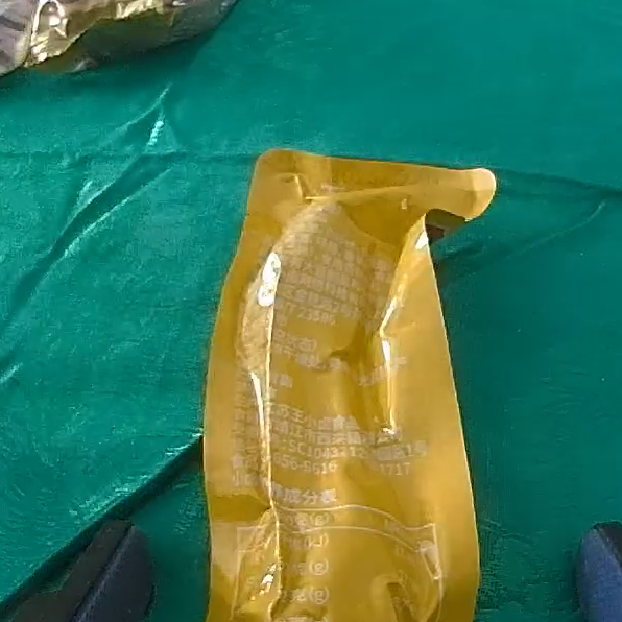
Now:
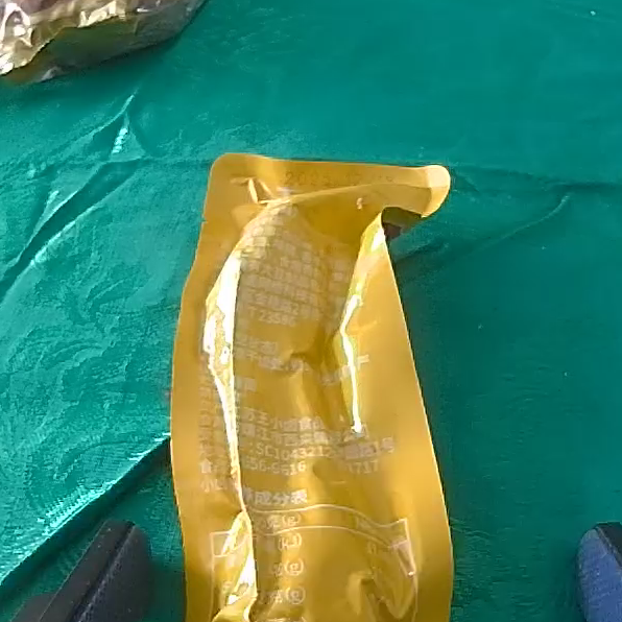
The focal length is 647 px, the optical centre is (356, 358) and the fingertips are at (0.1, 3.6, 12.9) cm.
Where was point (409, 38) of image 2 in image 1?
[444, 39]
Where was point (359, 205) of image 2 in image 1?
[404, 205]
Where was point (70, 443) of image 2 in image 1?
[104, 435]
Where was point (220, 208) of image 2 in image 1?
[263, 203]
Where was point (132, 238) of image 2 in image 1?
[168, 231]
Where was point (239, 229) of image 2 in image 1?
[281, 225]
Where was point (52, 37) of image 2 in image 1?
[87, 28]
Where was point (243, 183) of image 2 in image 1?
[288, 179]
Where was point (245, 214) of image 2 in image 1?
[288, 210]
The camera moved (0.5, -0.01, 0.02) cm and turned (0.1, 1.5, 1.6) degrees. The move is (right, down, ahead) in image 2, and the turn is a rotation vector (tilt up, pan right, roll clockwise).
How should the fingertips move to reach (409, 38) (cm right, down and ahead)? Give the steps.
Same point in image 1: (444, 39)
Lens distortion: too large to triangulate
Depth ≈ 25.6 cm
Right of the camera ≈ 2.3 cm
Down from the camera ≈ -13.9 cm
Offset = (right, down, depth) − fingertips = (2.3, -13.9, 25.6) − (0.1, 3.6, 12.9) = (2.2, -17.5, 12.7) cm
Between the fingers? no
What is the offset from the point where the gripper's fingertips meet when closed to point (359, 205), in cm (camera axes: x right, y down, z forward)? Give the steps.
Same point in image 1: (404, 205)
Lens distortion: small
With the camera's turn undone = (404, 205) rotated by (-0.1, -1.5, -1.6) degrees = (383, 205)
Shift in x = 383 − 359 = 24 px
Pixels from centre = 383 − 356 = 27 px
Depth = (focal length × move right − pixels from centre × move ahead) ÷ shift = (647 × 0.5 − 27 × 0.02) ÷ 24 = (323.5 − 0.54) ÷ 24 = 322.96 ÷ 24 = 13.5 cm
Right of the camera = (x − centre x) × depth ÷ focal length = (359 − 356) × 13.5 ÷ 647 = 0.1 cm
Down from the camera = (y − centre y) × depth ÷ focal length = (205 − 358) × 13.5 ÷ 647 = -3.2 cm
Offset = (right, down, depth) − fingertips = (0.1, -3.2, 13.5) − (0.1, 3.6, 12.9) = (0.0, -6.8, 0.6) cm
Between the fingers? no
